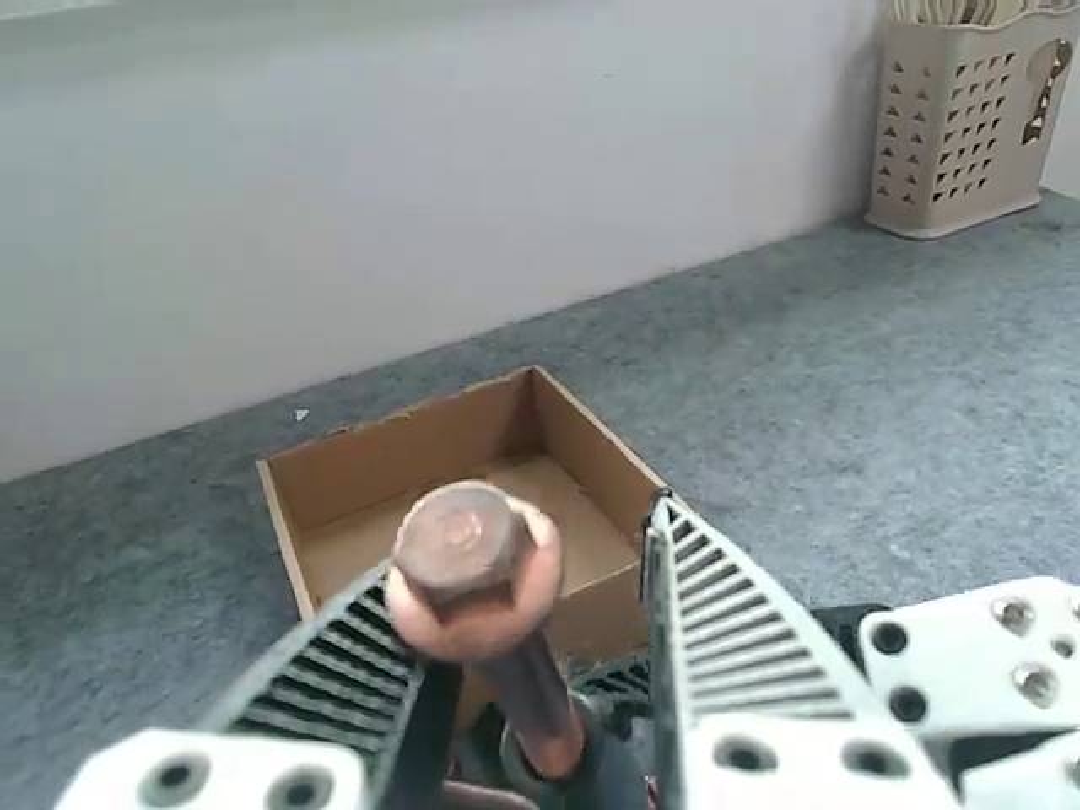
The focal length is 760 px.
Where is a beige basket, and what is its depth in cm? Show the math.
Pixel: (971, 108)
Edge pixels: (877, 107), (1055, 125)
Apparent size = √((1055 − 877)² + (125 − 107)²) = 179 px
Real size ≈ 12.7 cm
Distance = focal length × real size / apparent size = 760 × 12.7 / 179 = 53.9 cm
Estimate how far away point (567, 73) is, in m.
0.479
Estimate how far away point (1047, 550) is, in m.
0.338
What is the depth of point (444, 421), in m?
0.408
